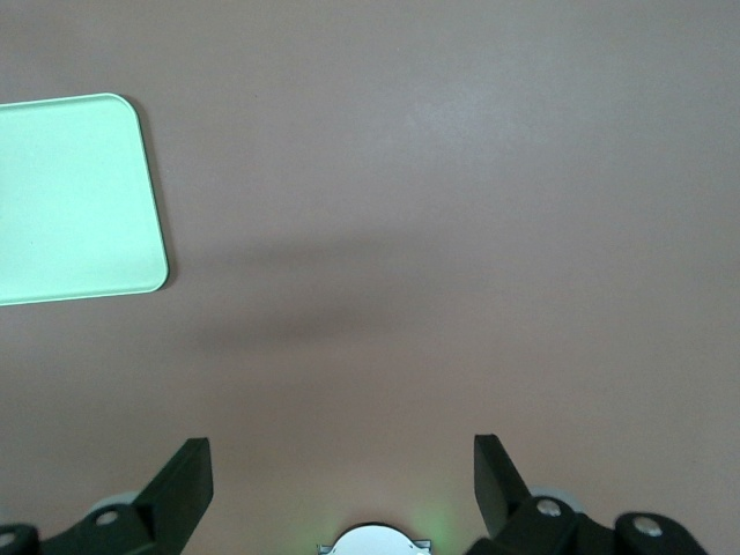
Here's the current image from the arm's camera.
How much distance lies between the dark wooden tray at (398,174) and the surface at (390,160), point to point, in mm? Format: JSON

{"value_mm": null}

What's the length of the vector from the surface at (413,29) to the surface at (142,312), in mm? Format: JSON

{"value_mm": 535}

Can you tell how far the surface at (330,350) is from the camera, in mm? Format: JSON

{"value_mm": 652}

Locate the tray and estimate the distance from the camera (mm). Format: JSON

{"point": [69, 195], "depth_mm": 609}

